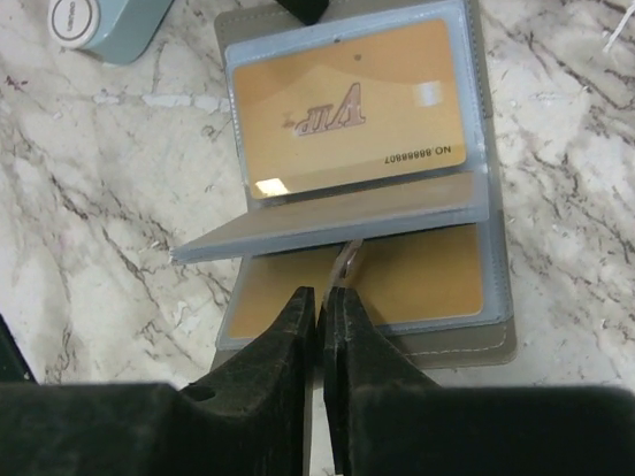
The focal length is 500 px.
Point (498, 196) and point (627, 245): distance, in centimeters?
4.8 centimeters.
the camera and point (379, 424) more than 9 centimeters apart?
No.
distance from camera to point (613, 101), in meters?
0.172 meters.
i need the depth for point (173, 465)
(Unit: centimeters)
3.8 centimeters.
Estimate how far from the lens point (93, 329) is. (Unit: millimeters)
243 millimeters.
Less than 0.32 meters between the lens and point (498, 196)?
Yes.
